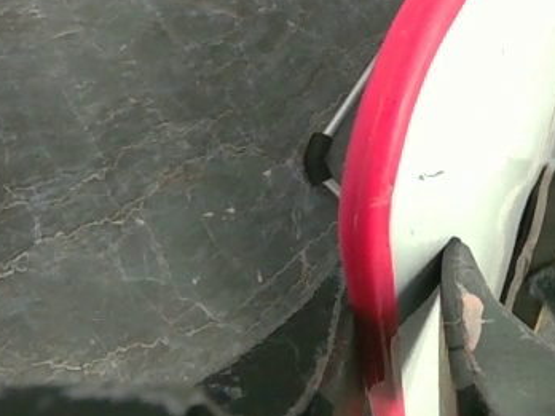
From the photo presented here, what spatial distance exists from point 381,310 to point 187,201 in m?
0.20

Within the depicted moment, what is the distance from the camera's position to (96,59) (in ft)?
0.96

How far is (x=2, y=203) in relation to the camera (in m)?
0.27

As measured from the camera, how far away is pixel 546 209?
0.25m

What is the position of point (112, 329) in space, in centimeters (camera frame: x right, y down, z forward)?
(-6.1, 4.6, 28.2)

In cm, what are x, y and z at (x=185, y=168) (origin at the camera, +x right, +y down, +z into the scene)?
(-3.7, -1.7, 30.6)

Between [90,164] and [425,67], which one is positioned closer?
[425,67]

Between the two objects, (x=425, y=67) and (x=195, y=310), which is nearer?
(x=425, y=67)

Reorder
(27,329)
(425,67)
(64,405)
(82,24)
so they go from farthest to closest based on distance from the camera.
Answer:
1. (82,24)
2. (27,329)
3. (425,67)
4. (64,405)

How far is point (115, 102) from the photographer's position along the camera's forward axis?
294mm

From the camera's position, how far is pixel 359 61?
1.196 ft

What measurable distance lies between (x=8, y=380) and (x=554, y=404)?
232 millimetres

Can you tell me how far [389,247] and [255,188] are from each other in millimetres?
213

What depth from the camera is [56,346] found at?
0.27 meters

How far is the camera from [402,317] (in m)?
0.13

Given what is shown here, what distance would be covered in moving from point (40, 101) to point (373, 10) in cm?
18.5

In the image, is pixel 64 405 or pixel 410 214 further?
pixel 410 214

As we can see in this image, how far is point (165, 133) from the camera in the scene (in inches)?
11.93

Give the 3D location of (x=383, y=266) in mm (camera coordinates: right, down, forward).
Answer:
(17, 9, 110)

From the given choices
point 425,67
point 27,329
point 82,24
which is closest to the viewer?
point 425,67

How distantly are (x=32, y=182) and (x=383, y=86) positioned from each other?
205 mm

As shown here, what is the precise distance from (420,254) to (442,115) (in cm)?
2.7

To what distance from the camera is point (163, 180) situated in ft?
0.98
